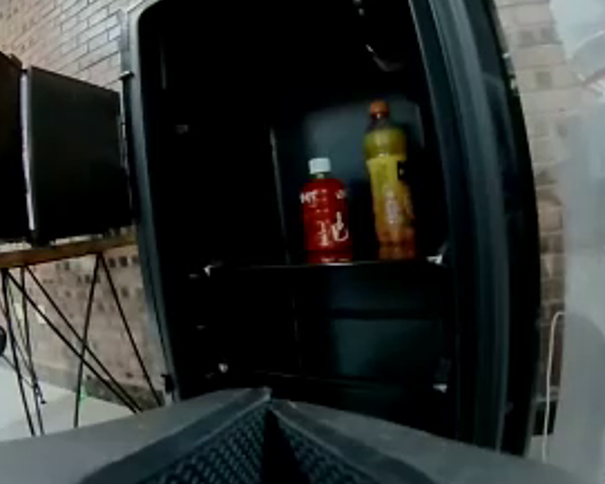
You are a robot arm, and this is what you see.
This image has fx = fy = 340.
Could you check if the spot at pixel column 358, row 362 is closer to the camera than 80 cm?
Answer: yep
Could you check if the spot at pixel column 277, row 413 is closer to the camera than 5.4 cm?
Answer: nope
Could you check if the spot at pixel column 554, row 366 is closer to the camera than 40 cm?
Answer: nope
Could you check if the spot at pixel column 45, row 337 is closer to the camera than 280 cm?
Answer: yep
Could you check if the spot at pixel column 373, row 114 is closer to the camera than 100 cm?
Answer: yep
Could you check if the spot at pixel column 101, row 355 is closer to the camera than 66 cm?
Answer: nope
